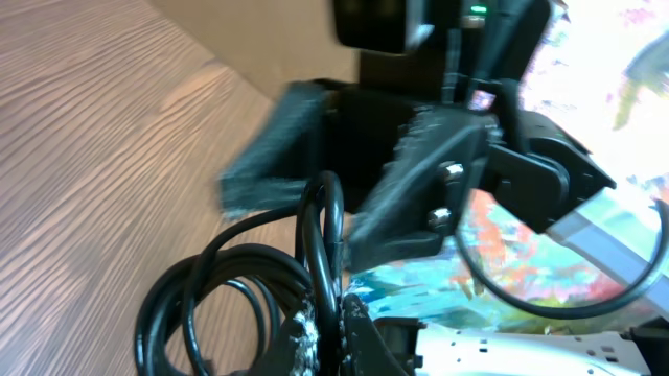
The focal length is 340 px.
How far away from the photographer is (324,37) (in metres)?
0.69

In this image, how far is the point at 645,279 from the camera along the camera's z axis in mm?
242

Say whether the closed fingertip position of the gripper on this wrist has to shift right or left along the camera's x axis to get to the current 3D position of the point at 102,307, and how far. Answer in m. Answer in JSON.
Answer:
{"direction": "left", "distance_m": 0.234}

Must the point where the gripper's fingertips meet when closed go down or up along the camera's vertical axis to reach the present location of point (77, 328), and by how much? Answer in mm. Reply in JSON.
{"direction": "down", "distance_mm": 99}

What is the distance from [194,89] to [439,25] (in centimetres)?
57.3

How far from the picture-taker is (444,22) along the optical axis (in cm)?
15.2

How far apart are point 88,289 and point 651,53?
100.8 centimetres

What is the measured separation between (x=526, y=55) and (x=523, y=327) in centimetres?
140.9

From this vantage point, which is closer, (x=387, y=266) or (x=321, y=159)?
(x=321, y=159)

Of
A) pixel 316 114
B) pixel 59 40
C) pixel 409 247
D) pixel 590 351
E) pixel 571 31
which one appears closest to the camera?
pixel 409 247

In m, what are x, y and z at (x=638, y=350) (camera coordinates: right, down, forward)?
(0.274, 0.147, 0.306)

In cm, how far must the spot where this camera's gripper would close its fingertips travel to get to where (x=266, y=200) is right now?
7.0

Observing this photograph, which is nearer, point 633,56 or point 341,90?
point 341,90

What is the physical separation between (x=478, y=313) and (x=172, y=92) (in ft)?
4.13

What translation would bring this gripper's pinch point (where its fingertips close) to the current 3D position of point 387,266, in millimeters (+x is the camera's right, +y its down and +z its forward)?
(177, 234, 1063)

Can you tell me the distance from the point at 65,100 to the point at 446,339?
0.55 m

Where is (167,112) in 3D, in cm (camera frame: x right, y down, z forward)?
(-27.1, -12.3, 54.6)

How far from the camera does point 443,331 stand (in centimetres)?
37.2

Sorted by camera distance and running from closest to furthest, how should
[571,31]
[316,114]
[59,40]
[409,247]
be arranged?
[409,247]
[316,114]
[59,40]
[571,31]

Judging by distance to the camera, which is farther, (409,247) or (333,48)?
(333,48)

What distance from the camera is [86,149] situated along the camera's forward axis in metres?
0.42

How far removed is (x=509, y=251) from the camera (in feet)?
3.46

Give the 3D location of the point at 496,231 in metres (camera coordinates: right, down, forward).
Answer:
(0.475, 0.127, 1.003)

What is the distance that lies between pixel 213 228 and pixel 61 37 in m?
0.35

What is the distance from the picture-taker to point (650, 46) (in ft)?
2.17

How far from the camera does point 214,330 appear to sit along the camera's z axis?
1.325ft

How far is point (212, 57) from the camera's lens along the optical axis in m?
0.72
